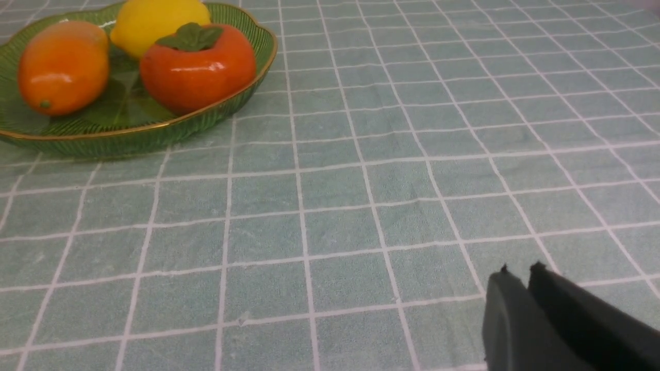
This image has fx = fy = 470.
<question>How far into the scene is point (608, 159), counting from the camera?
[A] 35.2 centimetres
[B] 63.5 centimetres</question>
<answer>[A] 35.2 centimetres</answer>
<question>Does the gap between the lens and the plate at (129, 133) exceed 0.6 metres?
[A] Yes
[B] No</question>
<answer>[B] No</answer>
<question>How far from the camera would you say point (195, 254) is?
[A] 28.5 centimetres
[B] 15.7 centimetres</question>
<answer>[A] 28.5 centimetres</answer>
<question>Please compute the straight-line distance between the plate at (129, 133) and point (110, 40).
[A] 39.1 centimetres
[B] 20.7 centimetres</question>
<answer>[B] 20.7 centimetres</answer>
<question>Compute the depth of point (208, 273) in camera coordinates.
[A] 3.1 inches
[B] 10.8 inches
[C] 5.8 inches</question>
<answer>[B] 10.8 inches</answer>
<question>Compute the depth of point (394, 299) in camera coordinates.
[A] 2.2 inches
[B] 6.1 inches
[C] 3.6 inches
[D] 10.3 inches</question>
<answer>[D] 10.3 inches</answer>
